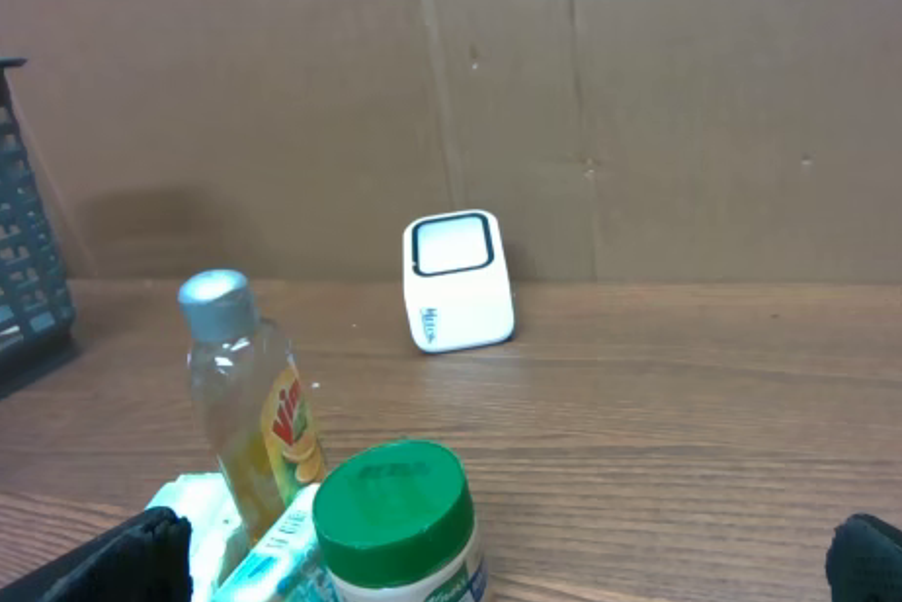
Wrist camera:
### A hand sweeping in sideways from the right side of the frame would come level with which one first, the yellow bottle located at (250, 403) or the jar located at (393, 507)? Answer in JSON.
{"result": "the jar"}

### Which way would a fan aimed from the jar located at (393, 507) at the yellow bottle located at (250, 403) push the air, left or right as seen by the camera? Answer in JSON.
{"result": "left"}

### If this photo were rotated 180 degrees, which would then sit nearer the top edge, the yellow bottle located at (250, 403) or the jar located at (393, 507)? Answer in JSON.
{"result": "the jar"}

### Sweeping a ruler's edge top-to-bottom across the picture, which object does it meet first, the jar located at (393, 507) or the yellow bottle located at (250, 403)? Answer in JSON.
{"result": "the yellow bottle"}

